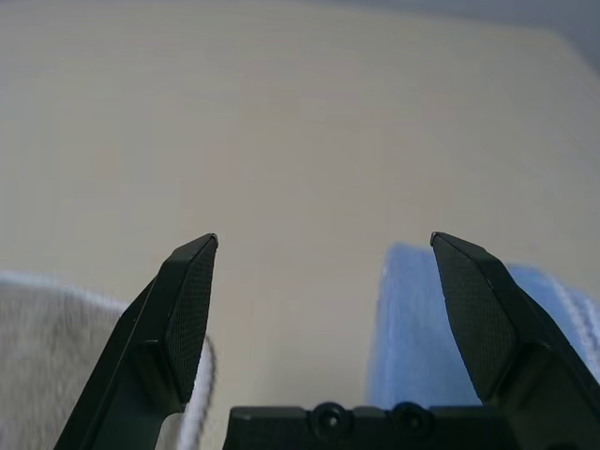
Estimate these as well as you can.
(1) Tell me how far into the scene the surface at 486,338 sits, measured from the camera. Answer in centimeters.
Solution: 8.7
(2) Tell me the distance between the camera and the surface at 185,335. Answer in centimeters.
Solution: 8.7
(3) how much further is the surface at 495,348 than the surface at 108,426 from the cam
Answer in centimeters.
Solution: 2.2
(4) Checking: how far is the surface at 467,261 from my camera right now? Answer in centimeters.
Solution: 9.9
(5) Can you tell if the surface at 189,326 is more than 20 cm away from the camera? Answer yes or no.
Solution: No.
(6) Estimate depth: the surface at 473,264. Answer in centimeters.
Solution: 9.5
